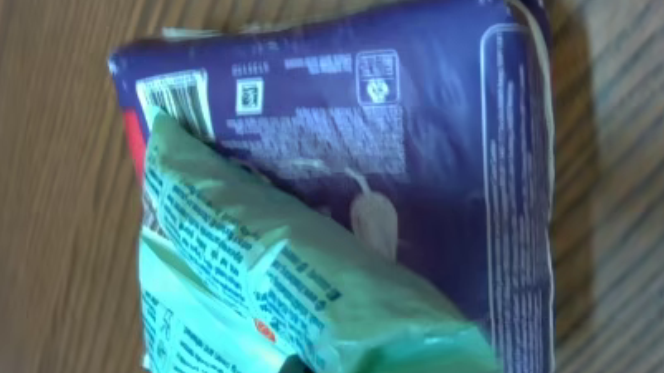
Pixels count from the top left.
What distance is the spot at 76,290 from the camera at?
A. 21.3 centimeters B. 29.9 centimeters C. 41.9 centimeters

B. 29.9 centimeters

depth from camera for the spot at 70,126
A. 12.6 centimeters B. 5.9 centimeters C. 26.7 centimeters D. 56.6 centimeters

C. 26.7 centimeters

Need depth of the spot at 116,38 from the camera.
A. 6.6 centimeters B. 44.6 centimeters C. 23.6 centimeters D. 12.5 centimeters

C. 23.6 centimeters

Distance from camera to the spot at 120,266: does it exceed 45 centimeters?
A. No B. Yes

A. No

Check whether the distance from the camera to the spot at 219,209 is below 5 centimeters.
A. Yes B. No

B. No

